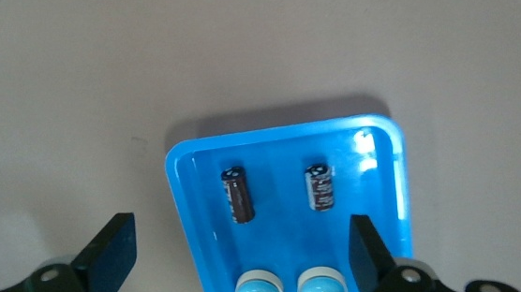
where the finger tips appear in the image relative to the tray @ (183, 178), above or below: below
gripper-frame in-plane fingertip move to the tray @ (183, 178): left: 85 millimetres, then down: 55 millimetres
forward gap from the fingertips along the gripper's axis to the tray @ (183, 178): 252 millimetres
